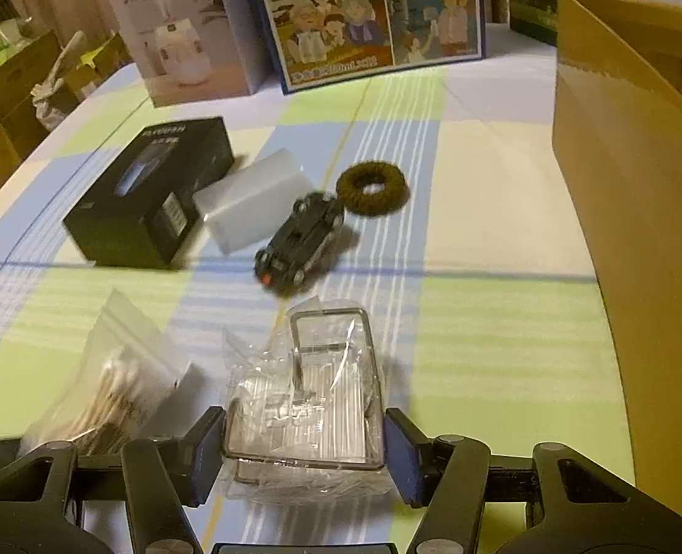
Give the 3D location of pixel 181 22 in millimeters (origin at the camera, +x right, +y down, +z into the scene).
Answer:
(-155, -262, 399)

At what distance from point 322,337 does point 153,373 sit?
8.5 cm

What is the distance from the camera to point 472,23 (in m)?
0.41

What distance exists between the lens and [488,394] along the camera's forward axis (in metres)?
0.20

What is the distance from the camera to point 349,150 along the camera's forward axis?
13.93 inches

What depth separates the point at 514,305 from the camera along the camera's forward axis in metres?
0.23

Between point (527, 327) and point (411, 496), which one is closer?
point (411, 496)

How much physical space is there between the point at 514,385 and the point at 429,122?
9.57 inches

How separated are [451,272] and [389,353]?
0.06 m

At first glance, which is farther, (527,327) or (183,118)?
(183,118)

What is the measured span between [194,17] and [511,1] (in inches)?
14.93

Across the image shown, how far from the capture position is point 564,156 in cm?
28.9

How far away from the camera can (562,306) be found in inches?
8.95

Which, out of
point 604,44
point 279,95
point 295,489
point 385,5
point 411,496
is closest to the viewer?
point 411,496

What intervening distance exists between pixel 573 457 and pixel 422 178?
0.26m

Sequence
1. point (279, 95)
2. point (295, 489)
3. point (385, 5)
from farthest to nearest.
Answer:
point (279, 95), point (385, 5), point (295, 489)

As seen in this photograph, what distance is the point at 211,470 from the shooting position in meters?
0.11

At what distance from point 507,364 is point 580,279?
7.4 cm

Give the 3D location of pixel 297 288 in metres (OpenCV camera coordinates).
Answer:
(-0.025, 0.007, 0.264)

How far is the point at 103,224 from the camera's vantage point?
0.896ft

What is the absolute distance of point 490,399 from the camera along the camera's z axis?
19.9 cm

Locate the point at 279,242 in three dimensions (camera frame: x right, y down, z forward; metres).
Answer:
(-0.035, -0.020, 0.266)

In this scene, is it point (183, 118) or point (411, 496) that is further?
point (183, 118)
